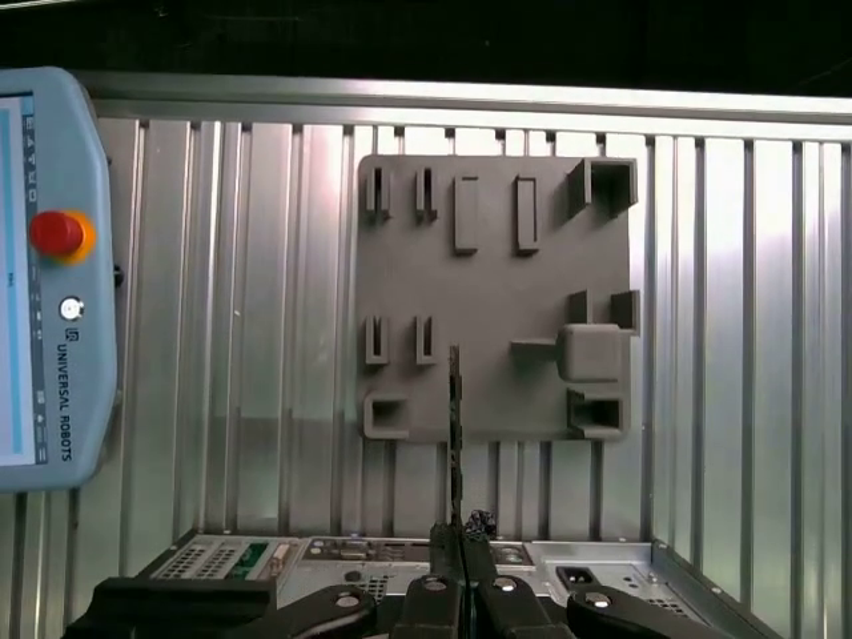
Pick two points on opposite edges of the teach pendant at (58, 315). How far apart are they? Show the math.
Real size ≈ 28.9 cm
Edges: (58, 69), (58, 487)
Apparent size = 487 - 69 = 418 px
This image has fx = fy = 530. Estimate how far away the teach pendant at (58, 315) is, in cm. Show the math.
Distance from the camera = focal length · real size / apparent size = 530 · 28.9 / 418 = 36.6 cm
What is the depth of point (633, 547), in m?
0.39
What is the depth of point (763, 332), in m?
0.41
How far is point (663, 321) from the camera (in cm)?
40.8
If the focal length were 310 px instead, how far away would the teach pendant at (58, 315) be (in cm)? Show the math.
Distance from the camera = focal length · real size / apparent size = 310 · 28.9 / 418 = 21.4 cm
